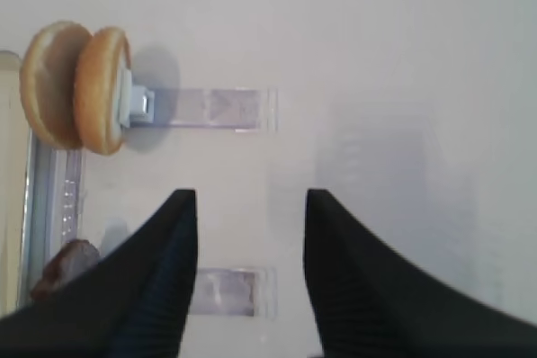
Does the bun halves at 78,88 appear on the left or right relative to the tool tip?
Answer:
Pretty sure it's left.
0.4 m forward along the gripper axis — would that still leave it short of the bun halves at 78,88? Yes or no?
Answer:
No.
